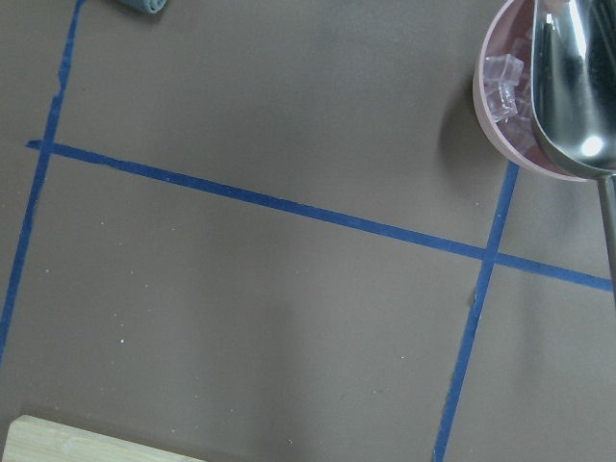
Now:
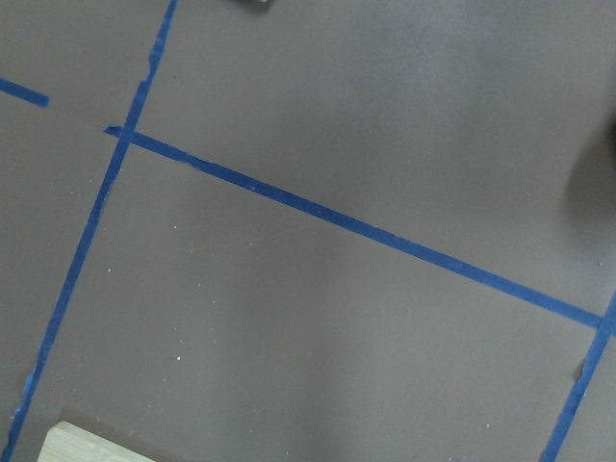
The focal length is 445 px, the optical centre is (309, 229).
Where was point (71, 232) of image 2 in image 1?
[8, 242]
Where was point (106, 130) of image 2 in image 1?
[27, 145]
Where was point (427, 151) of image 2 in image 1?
[316, 126]
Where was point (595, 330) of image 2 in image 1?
[480, 261]
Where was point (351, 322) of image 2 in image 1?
[272, 286]
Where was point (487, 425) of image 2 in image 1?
[401, 358]
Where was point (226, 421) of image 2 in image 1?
[173, 391]
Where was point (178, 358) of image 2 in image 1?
[122, 341]
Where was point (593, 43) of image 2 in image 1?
[443, 16]
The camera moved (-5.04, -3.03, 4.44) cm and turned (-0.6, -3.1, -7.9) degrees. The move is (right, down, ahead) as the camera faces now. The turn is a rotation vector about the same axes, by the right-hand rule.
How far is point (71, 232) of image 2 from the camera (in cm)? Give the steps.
Same point in image 1: (8, 242)
Lens distortion: small
With the camera's turn undone = (8, 242) rotated by (0.6, 3.1, 7.9) degrees = (43, 199)
Disparity in y = 199 - 232 = -33 px
Pixels from centre = 199 - 229 = -30 px
Depth = (focal length * move down - pixels from centre * move ahead) / disparity = (445 * (-3.03) - (-30) * 4.44) / (-33) = (-1348.35 - (-133.2)) / (-33) = -1215.15 / (-33) = 36.8 cm
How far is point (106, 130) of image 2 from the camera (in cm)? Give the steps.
Same point in image 1: (27, 145)
Lens distortion: small
With the camera's turn undone = (27, 145) rotated by (0.6, 3.1, 7.9) degrees = (73, 108)
Disparity in x = 73 - 106 = -33 px
Pixels from centre = 73 - 309 = -236 px
Depth = (focal length * move right - pixels from centre * move ahead) / disparity = (445 * (-5.04) - (-236) * 4.44) / (-33) = (-2242.8 - (-1047.84)) / (-33) = -1194.96 / (-33) = 36.2 cm
